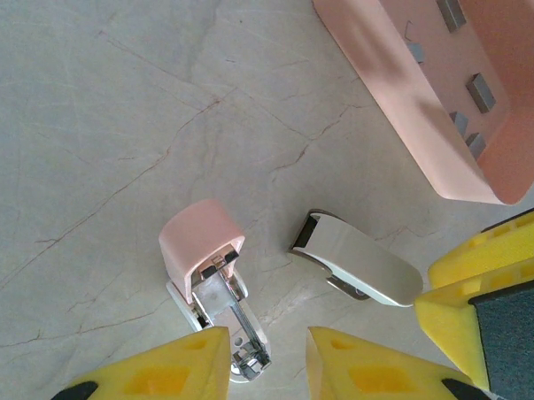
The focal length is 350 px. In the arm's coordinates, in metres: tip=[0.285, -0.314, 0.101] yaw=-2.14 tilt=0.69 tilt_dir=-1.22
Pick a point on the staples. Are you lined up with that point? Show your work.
Staples: at (480, 91)
Spot straight below the gripper: (204, 307)
Gap right in the image ≈ 0.206 m
Gap up in the image ≈ 0.134 m
Image right, in the arm's axes = (cos(yaw), sin(yaw)) = (cos(-2.14), sin(-2.14)) = (-0.539, -0.842)
Image up, in the arm's axes = (-sin(yaw), cos(yaw)) = (0.842, -0.539)
Move = gap right · image right + gap up · image up = 0.206 · (-0.539, -0.842) + 0.134 · (0.842, -0.539) = (0.002, -0.246) m
New position = tip + move = (0.285, -0.314) + (0.002, -0.246) = (0.287, -0.560) m
Length of the move = √(0.002² + (-0.246)²) = 0.246 m
Lined up (within 0.02 m)? 0.246 ≥ 0.02, so no
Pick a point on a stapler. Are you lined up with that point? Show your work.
Stapler: at (205, 257)
Spot straight below the gripper: (204, 307)
Gap right in the image ≈ -0.015 m
Gap up in the image ≈ 0.024 m
Image right, in the arm's axes = (cos(yaw), sin(yaw)) = (cos(-2.14), sin(-2.14)) = (-0.539, -0.842)
Image up, in the arm's axes = (-sin(yaw), cos(yaw)) = (0.842, -0.539)
Move = gap right · image right + gap up · image up = -0.015 · (-0.539, -0.842) + 0.024 · (0.842, -0.539) = (0.028, 0.000) m
New position = tip + move = (0.285, -0.314) + (0.028, 0.000) = (0.313, -0.314) m
Length of the move = √(0.028² + 0.000²) = 0.028 m
Lined up (within 0.02 m)? 0.028 ≥ 0.02, so no
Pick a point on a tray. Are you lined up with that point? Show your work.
Tray: at (381, 98)
Spot straight below the gripper: (204, 307)
Gap right in the image ≈ 0.112 m
Gap up in the image ≈ 0.113 m
Image right, in the arm's axes = (cos(yaw), sin(yaw)) = (cos(-2.14), sin(-2.14)) = (-0.539, -0.842)
Image up, in the arm's axes = (-sin(yaw), cos(yaw)) = (0.842, -0.539)
Move = gap right · image right + gap up · image up = 0.112 · (-0.539, -0.842) + 0.113 · (0.842, -0.539) = (0.035, -0.155) m
New position = tip + move = (0.285, -0.314) + (0.035, -0.155) = (0.320, -0.469) m
Length of the move = √(0.035² + (-0.155)²) = 0.159 m
Lined up (within 0.02 m)? 0.159 ≥ 0.02, so no
